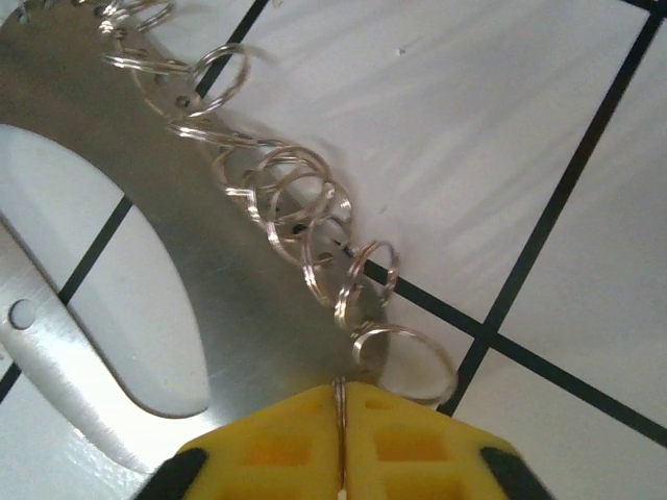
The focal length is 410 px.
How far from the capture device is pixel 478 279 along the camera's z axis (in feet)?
0.334

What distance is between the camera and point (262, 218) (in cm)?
10.8

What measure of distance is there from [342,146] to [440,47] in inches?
1.56

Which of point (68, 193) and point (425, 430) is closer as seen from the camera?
point (425, 430)

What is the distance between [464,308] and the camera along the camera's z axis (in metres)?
0.101

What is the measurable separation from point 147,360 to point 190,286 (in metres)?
0.022

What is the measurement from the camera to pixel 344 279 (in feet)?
0.338

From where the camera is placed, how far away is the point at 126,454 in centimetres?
10.1

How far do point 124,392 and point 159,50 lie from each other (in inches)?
3.83

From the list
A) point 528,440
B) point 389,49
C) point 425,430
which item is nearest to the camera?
point 425,430

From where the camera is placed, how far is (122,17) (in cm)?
12.4

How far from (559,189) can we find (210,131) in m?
0.094

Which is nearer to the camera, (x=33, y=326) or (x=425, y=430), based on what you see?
(x=425, y=430)

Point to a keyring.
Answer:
(176, 273)

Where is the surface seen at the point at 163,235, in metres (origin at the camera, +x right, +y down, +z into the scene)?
(-0.046, -0.005, 0.110)

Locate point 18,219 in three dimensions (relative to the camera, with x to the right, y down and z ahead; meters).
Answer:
(-0.089, -0.010, 0.115)

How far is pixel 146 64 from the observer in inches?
4.71

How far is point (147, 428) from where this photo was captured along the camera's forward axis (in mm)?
102
